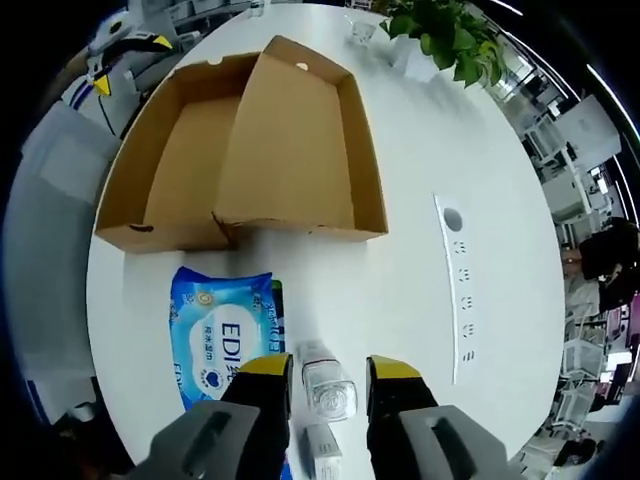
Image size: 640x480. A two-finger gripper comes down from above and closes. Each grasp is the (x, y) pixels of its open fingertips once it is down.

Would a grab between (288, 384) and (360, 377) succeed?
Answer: Yes

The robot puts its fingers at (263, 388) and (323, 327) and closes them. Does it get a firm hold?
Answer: No

